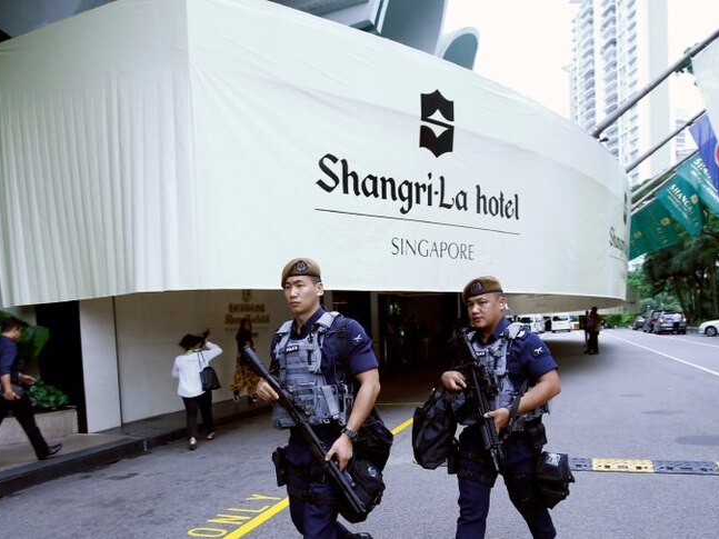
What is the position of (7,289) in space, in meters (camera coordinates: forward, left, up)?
(8.84, 5.16, -0.29)

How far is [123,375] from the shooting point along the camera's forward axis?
9.52m

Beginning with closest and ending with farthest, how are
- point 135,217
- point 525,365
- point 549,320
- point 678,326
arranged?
point 525,365 → point 135,217 → point 678,326 → point 549,320

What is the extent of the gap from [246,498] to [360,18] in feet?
38.8

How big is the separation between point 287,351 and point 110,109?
610 centimetres

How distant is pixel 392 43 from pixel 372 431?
328 inches

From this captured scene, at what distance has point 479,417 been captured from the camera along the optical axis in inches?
125

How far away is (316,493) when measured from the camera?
2946mm

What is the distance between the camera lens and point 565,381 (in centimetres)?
1389

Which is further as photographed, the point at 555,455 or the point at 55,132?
the point at 55,132

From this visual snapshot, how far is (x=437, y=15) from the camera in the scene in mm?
18134

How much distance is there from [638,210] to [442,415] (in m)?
24.6

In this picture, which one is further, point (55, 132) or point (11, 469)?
point (55, 132)

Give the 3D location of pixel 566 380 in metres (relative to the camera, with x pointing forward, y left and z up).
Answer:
(14.01, -4.57, -2.47)

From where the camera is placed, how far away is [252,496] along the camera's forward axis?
18.0 ft

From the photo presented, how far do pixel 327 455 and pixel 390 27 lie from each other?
674 inches

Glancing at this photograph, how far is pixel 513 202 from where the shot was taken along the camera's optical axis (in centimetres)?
1236

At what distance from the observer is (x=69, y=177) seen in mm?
8297

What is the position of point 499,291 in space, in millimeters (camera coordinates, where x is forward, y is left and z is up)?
(3409, -757, -121)

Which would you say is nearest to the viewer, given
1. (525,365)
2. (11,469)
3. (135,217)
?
(525,365)

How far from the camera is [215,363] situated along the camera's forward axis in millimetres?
11528

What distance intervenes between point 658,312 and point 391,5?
40004mm

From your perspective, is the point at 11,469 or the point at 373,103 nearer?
the point at 11,469
